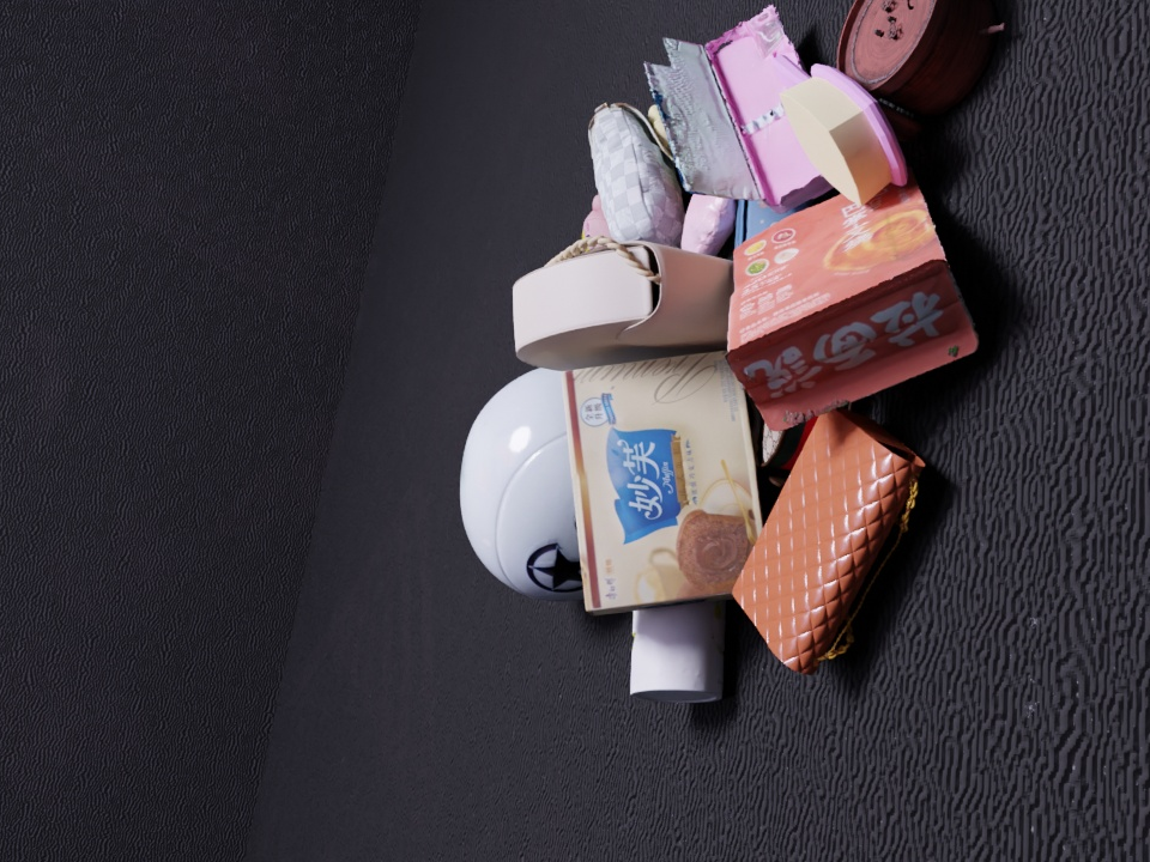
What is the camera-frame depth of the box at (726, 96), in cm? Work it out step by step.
Edge pixels: (731, 28), (786, 209)
Physical span across the line of sight ≈ 17.7 cm
Span in pixels = √((786 − 731)² + (209 − 28)²) = 189 px
Focal length ≈ 1100 px
Distance from the camera = focal length × physical span / span in pixels = 1100 × 17.7 / 189 = 103.0 cm
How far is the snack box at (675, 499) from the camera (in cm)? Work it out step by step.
Edge pixels: (649, 360), (679, 603)
Physical span across the line of sight ≈ 20.6 cm
Span in pixels = √((679 − 649)² + (603 − 360)²) = 245 px
Distance from the camera = focal length × physical span / span in pixels = 1100 × 20.6 / 245 = 92.5 cm
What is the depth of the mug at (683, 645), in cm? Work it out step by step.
Edge pixels: (680, 604), (680, 703)
Physical span across the line of sight ≈ 8.7 cm
Span in pixels = 703 − 604 = 99 px
Distance from the camera = focal length × physical span / span in pixels = 1100 × 8.7 / 99 = 96.7 cm
